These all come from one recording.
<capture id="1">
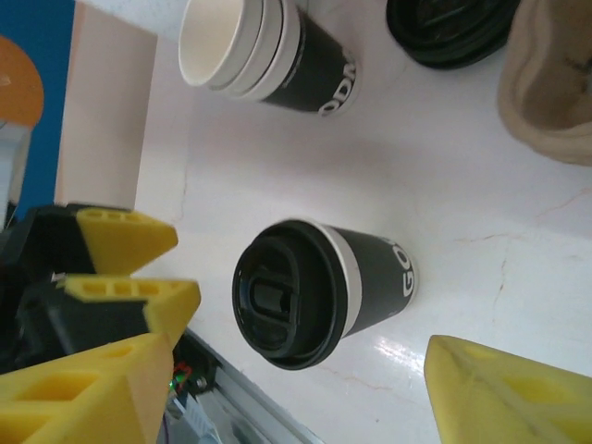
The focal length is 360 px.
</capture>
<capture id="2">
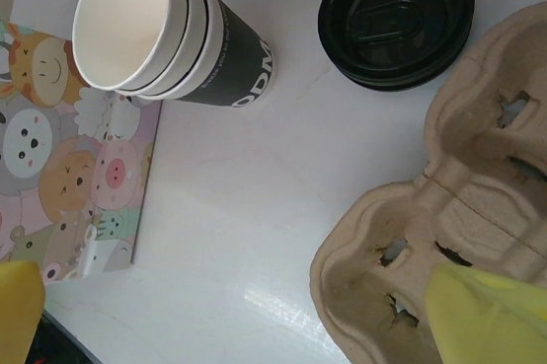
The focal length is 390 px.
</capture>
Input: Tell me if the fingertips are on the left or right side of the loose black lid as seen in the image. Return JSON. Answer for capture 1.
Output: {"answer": "left"}
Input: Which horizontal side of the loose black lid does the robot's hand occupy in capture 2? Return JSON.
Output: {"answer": "left"}
